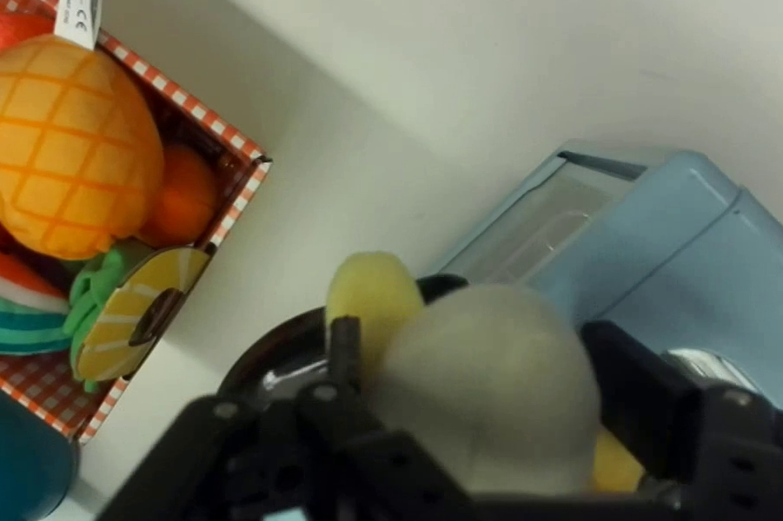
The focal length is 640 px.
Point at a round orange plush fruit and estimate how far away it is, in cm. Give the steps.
Pixel: (63, 141)
Opposite edges: (17, 44), (108, 248)
Size in pixels = √((108 - 17)² + (248 - 44)²) = 223 px
True size ≈ 9.2 cm
Distance = focal length × true size / size in pixels = 640 × 9.2 / 223 = 26.4 cm
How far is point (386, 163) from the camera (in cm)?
37.1
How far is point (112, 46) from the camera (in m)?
0.278
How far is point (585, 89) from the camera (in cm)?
34.5
